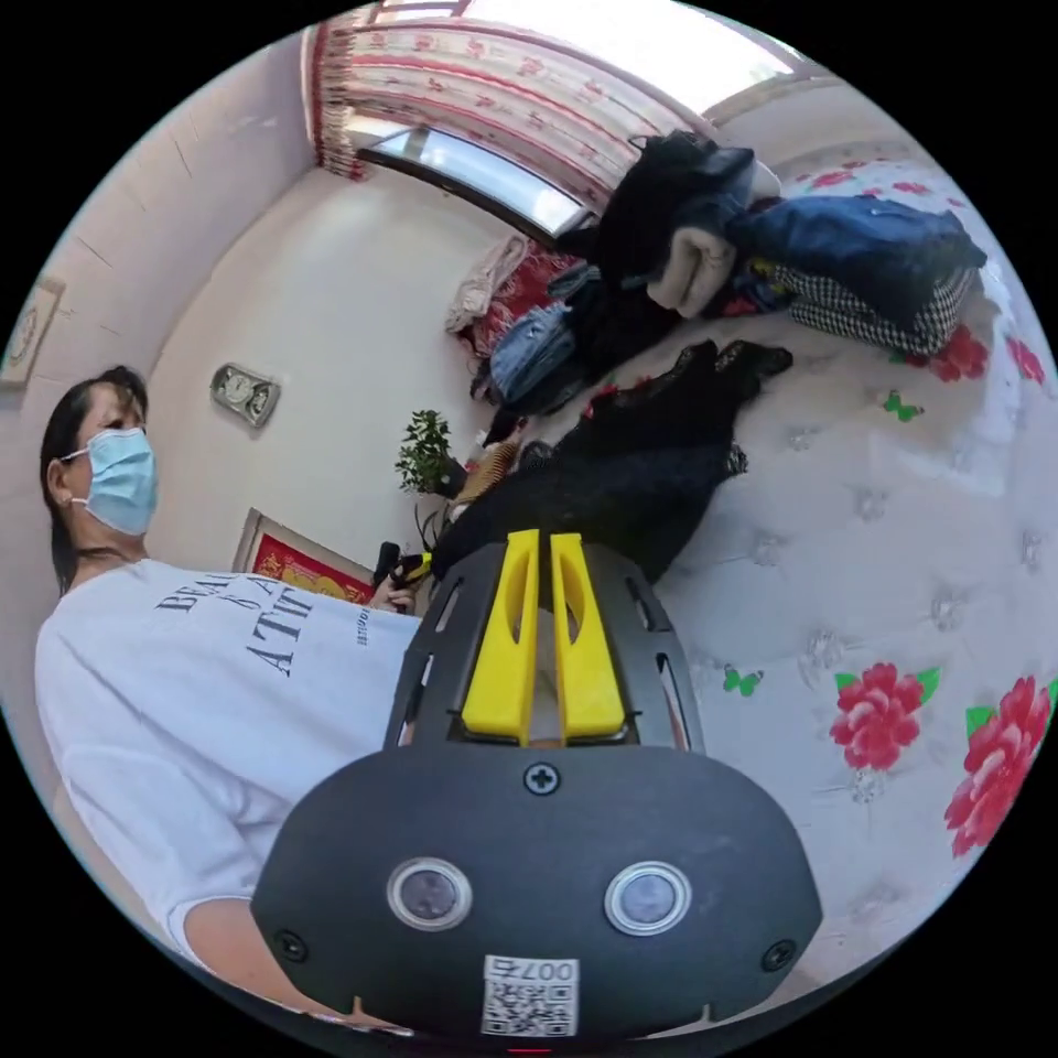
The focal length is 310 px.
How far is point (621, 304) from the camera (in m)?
0.66
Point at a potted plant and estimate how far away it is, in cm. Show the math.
Position in the image: (424, 464)
Opposite edges: (427, 493), (441, 416)
Size in the image = √((441 - 427)² + (493 - 416)²) = 78 px
Actual size ≈ 41.0 cm
Depth = focal length × actual size / size in the image = 310 × 41.0 / 78 = 162.9 cm
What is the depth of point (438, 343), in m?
1.73
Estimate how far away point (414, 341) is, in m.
1.68
